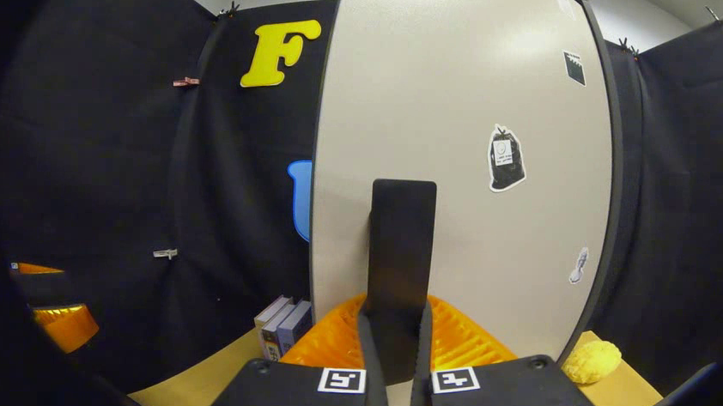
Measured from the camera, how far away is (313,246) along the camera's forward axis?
0.181m

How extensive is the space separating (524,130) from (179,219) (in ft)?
3.482

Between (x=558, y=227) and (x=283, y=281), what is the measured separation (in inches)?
31.60

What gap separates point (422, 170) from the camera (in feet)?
0.636

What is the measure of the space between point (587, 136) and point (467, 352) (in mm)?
298

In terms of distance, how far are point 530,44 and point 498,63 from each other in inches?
2.73

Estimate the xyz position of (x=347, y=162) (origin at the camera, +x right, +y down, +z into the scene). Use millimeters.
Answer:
(-10, -30, 183)

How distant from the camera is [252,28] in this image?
0.809 meters

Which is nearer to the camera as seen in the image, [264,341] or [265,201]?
[264,341]

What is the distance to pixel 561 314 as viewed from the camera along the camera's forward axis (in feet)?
0.801

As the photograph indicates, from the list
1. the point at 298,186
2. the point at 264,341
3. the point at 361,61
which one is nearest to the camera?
the point at 361,61

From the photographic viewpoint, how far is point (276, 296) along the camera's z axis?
85.2 cm

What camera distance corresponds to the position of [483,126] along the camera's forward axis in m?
0.203

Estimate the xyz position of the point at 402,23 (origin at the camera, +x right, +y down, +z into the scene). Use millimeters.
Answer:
(29, -166, 179)

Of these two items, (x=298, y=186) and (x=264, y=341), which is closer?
(x=264, y=341)

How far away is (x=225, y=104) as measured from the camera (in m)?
0.833

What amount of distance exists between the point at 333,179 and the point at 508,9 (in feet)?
0.922

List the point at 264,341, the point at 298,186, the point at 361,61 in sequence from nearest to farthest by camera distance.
the point at 361,61 < the point at 264,341 < the point at 298,186

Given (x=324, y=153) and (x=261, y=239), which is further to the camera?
(x=261, y=239)

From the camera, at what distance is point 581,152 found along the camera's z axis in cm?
22.8

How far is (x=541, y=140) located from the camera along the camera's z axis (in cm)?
21.8

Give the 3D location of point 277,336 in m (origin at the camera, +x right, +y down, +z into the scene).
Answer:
(-0.177, 0.312, 0.484)

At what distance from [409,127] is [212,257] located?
93.5 cm
